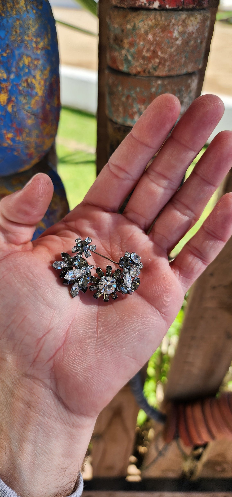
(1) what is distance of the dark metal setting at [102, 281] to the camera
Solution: Close to 22 cm.
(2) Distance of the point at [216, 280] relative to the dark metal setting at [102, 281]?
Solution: Around 8 cm, point to point.
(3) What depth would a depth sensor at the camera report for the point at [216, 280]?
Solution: The point at [216, 280] sits about 26 cm away.
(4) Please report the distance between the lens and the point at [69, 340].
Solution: The camera is 21 cm from the point at [69, 340].
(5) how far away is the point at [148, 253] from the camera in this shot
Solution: Roughly 23 cm.
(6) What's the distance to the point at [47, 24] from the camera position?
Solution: I'd estimate 20 cm.
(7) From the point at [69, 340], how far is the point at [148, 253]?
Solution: Roughly 7 cm in a straight line.
